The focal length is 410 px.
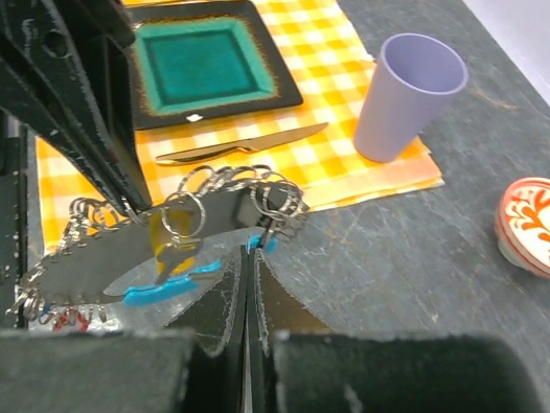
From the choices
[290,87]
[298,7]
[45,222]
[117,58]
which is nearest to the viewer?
[117,58]

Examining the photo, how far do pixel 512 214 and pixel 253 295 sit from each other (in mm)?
450

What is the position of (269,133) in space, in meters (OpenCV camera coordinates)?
(-0.007, -0.087, 0.487)

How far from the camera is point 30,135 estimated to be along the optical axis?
1.429 ft

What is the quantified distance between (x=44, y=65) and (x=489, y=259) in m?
0.461

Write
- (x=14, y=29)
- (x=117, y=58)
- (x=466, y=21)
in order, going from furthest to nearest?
1. (x=466, y=21)
2. (x=117, y=58)
3. (x=14, y=29)

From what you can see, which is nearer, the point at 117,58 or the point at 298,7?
the point at 117,58

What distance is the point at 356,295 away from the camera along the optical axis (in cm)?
40.8

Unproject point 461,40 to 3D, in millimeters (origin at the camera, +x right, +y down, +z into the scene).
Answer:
(298, -266, 663)

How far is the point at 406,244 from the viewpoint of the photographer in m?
0.448

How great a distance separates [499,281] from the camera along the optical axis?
445mm

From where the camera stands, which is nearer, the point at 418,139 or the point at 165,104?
the point at 165,104

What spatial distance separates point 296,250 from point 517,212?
0.256 m

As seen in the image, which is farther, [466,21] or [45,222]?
[466,21]

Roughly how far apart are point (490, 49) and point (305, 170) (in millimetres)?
423

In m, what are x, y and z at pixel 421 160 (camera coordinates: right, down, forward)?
(0.179, -0.056, 0.507)

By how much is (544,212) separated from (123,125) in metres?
0.465

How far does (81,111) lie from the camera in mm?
153

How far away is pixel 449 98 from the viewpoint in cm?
39.5

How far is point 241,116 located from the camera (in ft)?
1.616

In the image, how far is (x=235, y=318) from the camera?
0.088 meters

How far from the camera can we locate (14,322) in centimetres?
33.8

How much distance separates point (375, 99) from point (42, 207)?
0.351 m
